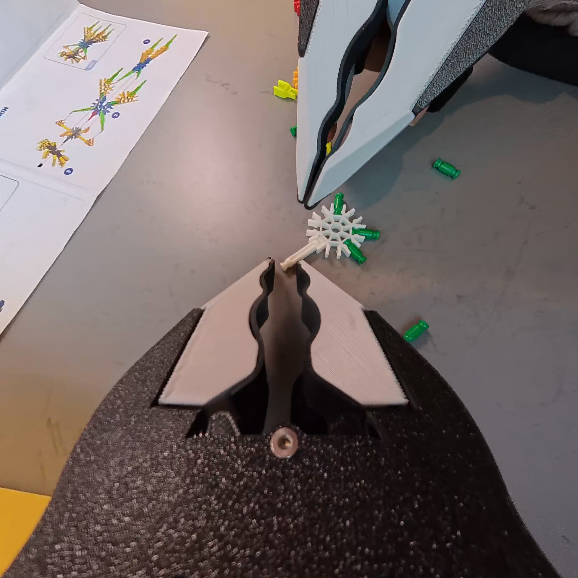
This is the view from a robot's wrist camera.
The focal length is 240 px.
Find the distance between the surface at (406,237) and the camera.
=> 15.9 cm
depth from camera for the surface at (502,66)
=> 19.6 cm
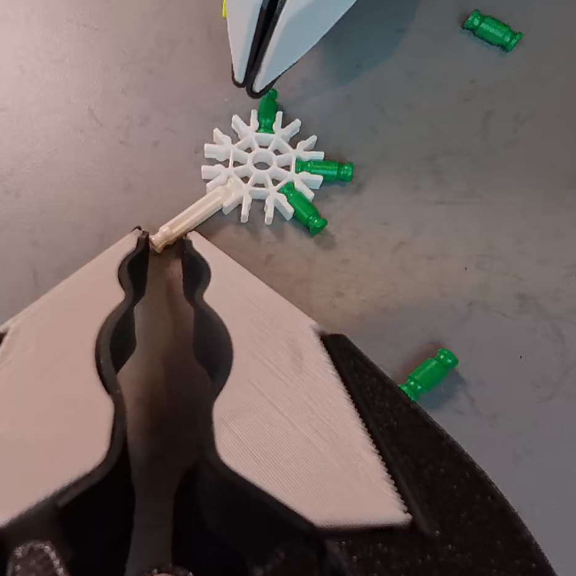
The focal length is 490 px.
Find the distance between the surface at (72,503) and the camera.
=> 6.1 cm
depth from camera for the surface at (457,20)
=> 18.9 cm
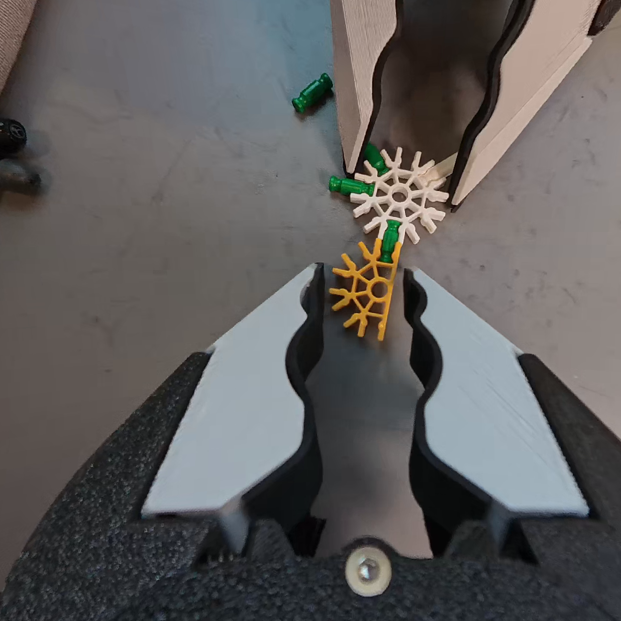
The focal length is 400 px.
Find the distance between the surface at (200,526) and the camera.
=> 6.3 cm
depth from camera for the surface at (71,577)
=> 6.0 cm
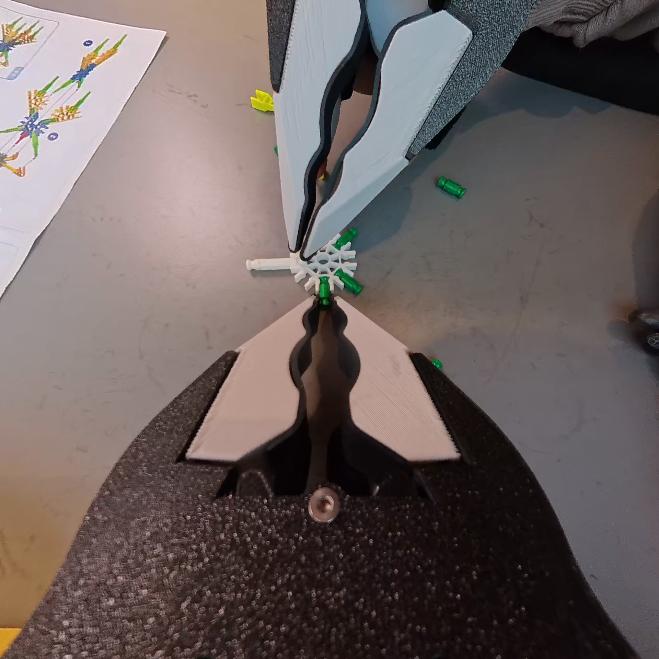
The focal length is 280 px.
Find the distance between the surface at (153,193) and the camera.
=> 17.4 cm
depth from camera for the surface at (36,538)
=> 12.3 cm
